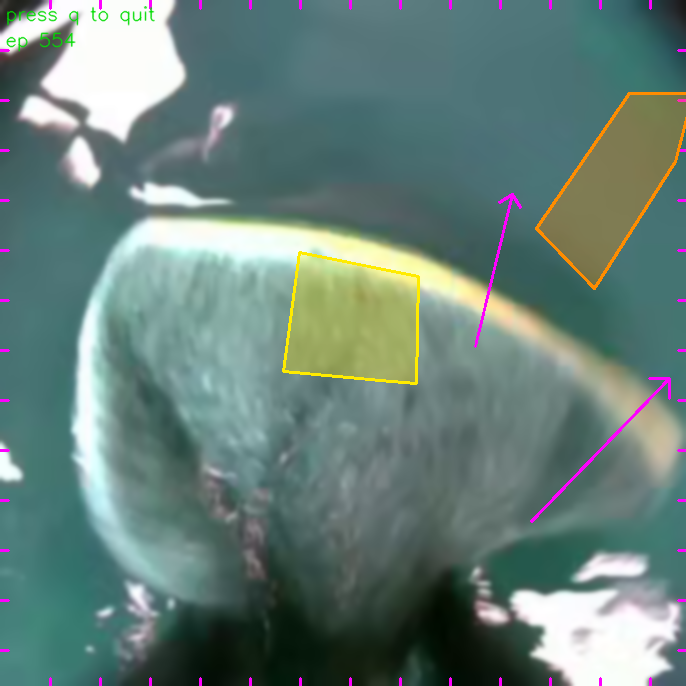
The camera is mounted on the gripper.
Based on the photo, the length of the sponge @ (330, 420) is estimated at 8.7 cm.
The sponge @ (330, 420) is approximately 5.3 cm in width.
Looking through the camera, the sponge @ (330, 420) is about 8.3 cm away.
